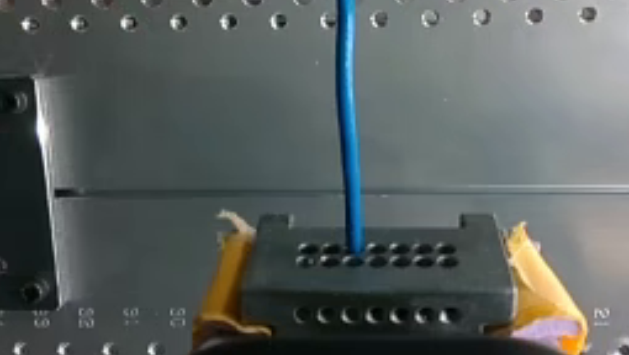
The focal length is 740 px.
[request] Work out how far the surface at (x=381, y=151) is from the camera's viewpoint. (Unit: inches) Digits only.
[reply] 11.8
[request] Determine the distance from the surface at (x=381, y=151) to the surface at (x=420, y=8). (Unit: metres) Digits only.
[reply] 0.059
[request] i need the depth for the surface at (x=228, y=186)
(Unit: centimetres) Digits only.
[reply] 31.1
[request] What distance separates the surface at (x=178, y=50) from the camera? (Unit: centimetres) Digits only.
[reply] 30.0
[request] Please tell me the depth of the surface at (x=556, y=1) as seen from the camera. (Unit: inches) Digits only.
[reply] 11.0
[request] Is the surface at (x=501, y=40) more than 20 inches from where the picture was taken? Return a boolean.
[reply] False
